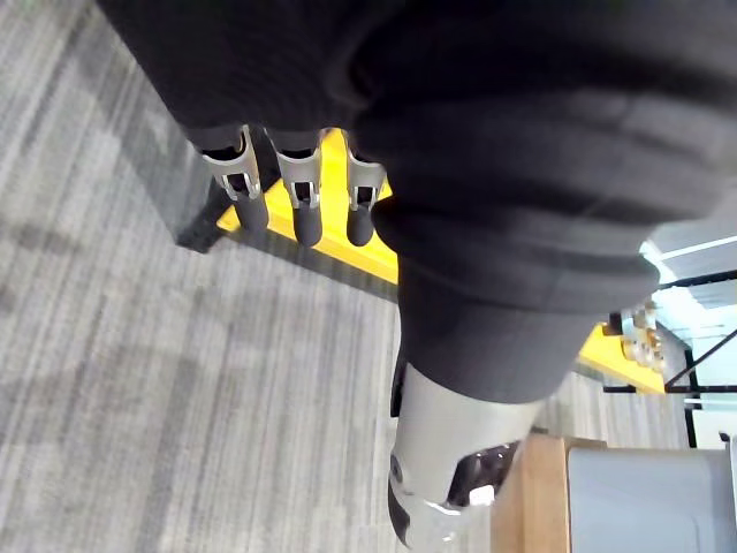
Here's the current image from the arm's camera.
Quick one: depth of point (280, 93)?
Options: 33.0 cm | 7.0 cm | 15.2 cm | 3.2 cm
7.0 cm
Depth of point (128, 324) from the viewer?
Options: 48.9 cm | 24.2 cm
48.9 cm
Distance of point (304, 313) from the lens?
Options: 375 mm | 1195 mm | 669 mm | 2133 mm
669 mm
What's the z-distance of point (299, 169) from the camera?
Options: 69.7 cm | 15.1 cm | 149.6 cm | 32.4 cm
15.1 cm
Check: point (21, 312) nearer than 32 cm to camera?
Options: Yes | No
No
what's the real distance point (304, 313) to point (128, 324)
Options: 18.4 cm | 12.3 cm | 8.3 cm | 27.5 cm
27.5 cm
